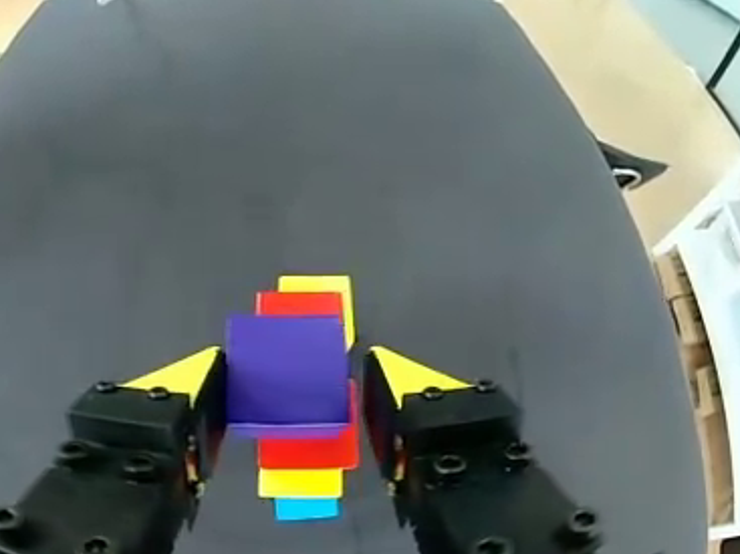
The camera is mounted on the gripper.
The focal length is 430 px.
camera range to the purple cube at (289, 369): 0.115 m
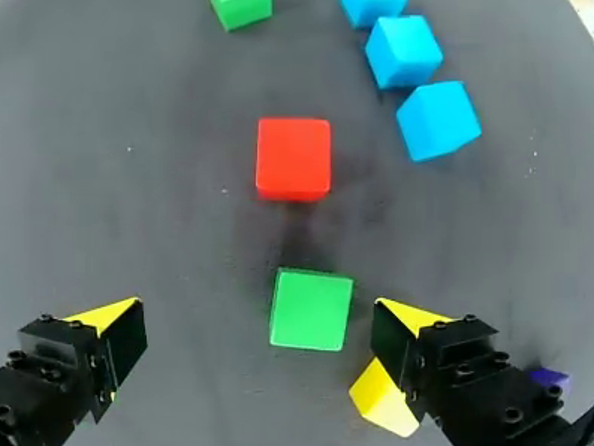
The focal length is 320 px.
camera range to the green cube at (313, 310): 0.115 m
